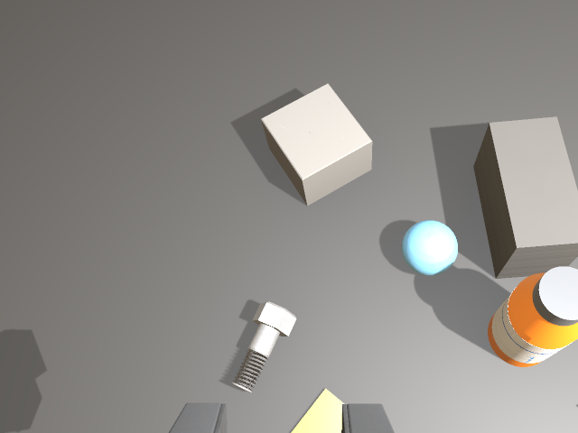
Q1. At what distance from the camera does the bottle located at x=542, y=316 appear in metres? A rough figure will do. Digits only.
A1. 0.31

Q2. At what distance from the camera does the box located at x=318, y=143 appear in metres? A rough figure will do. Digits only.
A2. 0.42

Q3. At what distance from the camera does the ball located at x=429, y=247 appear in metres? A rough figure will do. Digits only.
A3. 0.38

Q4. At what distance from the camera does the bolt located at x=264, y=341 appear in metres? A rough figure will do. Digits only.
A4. 0.39

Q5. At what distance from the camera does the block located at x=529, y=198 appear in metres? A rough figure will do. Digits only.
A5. 0.36

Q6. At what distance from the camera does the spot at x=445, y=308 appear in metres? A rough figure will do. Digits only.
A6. 0.40

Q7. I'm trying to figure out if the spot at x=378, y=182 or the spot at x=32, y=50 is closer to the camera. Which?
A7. spot at x=378, y=182

